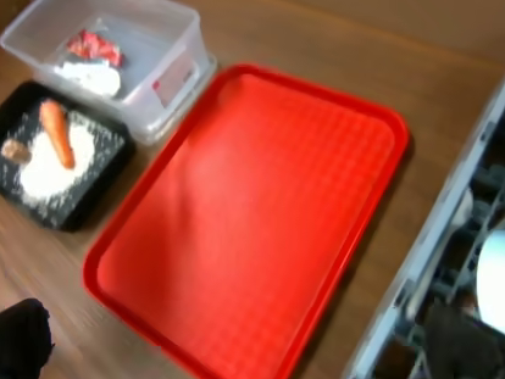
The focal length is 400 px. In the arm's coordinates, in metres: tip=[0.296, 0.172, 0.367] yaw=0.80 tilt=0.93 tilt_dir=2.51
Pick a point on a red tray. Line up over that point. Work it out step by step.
Red tray: pixel (218, 256)
Going straight down, the gripper lands at: (301, 370)
Error right in the picture ≈ -0.094 m
Error up in the picture ≈ 0.130 m
Picture right, in the arm's axes = (cos(yaw), sin(yaw)) = (cos(0.80), sin(0.80)) = (0.697, 0.717)
Picture up, in the arm's axes = (-sin(yaw), cos(yaw)) = (-0.717, 0.697)
Move = error right × picture right + error up × picture up = -0.094 × (0.697, 0.717) + 0.130 × (-0.717, 0.697) = (-0.159, 0.023) m
Target = tip + move = (0.296, 0.172) + (-0.159, 0.023) = (0.137, 0.195) m
Distance to move = √((-0.159)² + 0.023²) = 0.161 m
Lined up before moving (within 0.02 m)? 0.161 ≥ 0.02, so no
